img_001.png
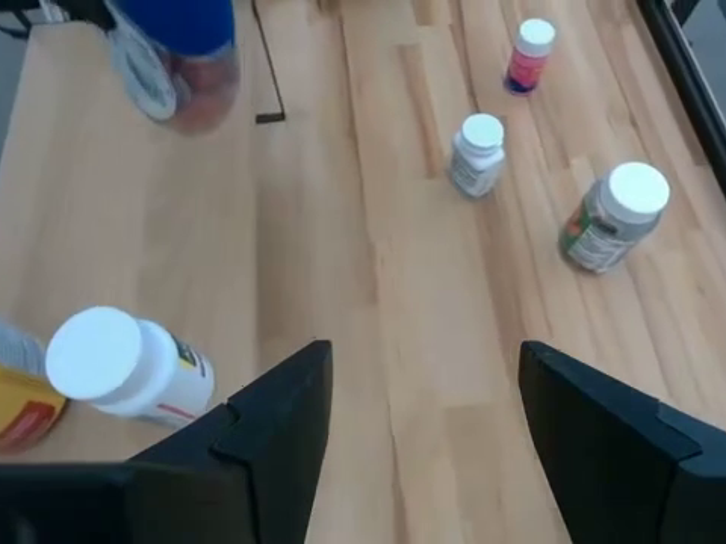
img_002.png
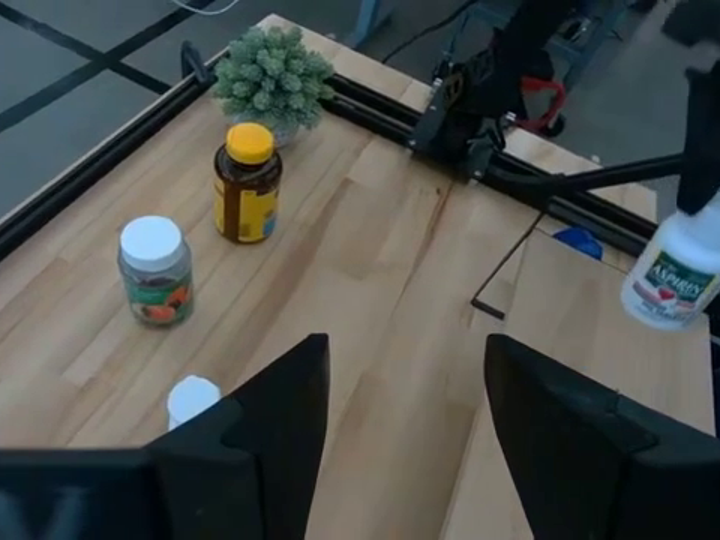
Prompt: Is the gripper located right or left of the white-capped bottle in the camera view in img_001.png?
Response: left

